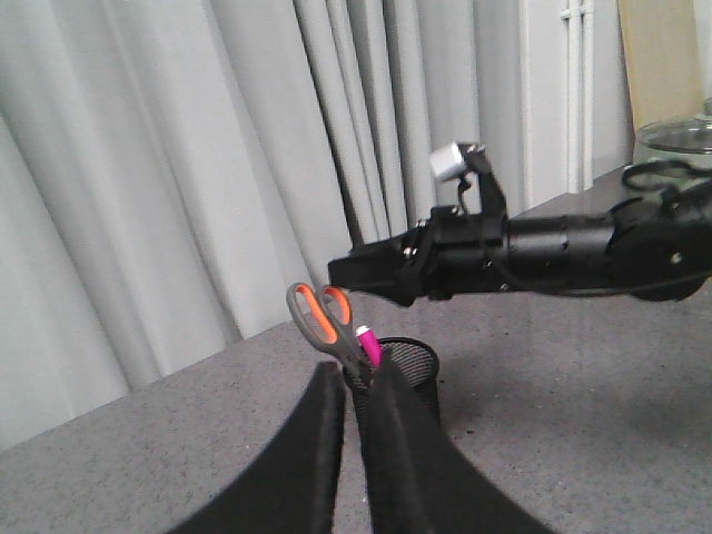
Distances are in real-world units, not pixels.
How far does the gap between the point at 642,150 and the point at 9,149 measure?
2.981ft

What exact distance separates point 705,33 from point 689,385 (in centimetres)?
99.7

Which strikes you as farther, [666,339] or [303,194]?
[303,194]

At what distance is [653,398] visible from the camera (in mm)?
549

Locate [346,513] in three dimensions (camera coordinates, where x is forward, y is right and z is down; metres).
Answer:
(0.475, -0.009, 0.231)

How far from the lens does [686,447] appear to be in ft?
1.601

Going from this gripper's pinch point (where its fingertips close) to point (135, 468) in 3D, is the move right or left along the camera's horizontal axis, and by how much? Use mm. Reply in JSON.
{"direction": "left", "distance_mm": 222}

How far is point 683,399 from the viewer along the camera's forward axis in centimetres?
54.1

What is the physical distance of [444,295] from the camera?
0.396 meters

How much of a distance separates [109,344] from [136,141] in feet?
0.804

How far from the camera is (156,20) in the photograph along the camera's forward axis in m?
0.605

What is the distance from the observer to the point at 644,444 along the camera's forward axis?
49.7 centimetres

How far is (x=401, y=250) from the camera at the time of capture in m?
0.406

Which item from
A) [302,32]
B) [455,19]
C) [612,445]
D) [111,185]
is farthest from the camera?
[455,19]

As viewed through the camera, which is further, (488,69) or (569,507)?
(488,69)

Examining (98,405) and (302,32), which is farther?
(302,32)

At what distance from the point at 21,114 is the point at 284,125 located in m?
0.312

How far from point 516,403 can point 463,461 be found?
53.1 cm

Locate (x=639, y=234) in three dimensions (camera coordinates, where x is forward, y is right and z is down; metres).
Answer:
(0.339, 0.173, -0.006)

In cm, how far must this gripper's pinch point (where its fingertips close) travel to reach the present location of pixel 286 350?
61.7

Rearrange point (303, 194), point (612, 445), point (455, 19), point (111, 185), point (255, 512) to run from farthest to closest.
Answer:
1. point (455, 19)
2. point (303, 194)
3. point (111, 185)
4. point (612, 445)
5. point (255, 512)

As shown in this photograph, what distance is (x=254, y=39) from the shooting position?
711 mm

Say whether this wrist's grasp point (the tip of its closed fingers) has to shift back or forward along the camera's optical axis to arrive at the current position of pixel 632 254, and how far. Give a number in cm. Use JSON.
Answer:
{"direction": "forward", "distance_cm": 22.7}

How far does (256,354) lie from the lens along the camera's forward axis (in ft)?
2.367

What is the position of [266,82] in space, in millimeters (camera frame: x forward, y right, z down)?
(736, -121, -216)

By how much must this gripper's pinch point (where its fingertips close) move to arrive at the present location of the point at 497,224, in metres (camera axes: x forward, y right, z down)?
(0.262, 0.098, -0.047)

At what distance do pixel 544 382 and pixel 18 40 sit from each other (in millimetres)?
647
